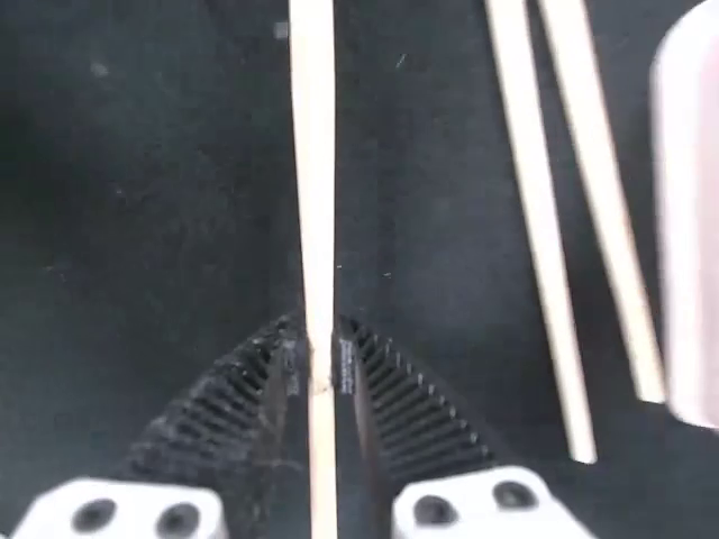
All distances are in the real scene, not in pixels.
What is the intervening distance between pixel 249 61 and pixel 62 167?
61 millimetres

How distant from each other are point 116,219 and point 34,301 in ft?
0.125

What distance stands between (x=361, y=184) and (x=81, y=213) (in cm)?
8.2

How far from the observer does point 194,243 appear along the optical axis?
0.505 ft

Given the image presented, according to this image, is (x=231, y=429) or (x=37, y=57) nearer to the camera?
(x=231, y=429)

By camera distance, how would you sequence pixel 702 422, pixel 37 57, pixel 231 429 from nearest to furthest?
pixel 231 429
pixel 37 57
pixel 702 422

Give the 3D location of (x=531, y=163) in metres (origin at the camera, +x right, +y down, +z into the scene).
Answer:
(0.048, -0.032, 0.153)

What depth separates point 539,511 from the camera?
7.5 centimetres

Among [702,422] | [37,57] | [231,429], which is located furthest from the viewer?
[702,422]

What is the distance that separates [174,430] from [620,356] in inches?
5.90

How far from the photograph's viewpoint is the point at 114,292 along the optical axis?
0.516 ft

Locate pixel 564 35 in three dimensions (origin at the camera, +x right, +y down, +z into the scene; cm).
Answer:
(5.4, -6.6, 14.2)

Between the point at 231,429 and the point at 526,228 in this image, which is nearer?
the point at 231,429

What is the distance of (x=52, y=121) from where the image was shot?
0.458ft

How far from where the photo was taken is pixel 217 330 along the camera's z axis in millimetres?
164

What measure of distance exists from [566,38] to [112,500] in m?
0.151

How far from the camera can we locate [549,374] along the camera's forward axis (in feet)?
0.585

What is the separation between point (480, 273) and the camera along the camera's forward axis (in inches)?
6.48

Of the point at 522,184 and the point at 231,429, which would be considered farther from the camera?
the point at 522,184

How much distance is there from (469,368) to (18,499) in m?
0.166

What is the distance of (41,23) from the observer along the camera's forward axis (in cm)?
13.1

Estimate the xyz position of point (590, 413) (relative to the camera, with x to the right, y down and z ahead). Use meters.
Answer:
(0.079, 0.052, 0.185)

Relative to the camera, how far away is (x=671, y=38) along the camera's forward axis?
0.143m
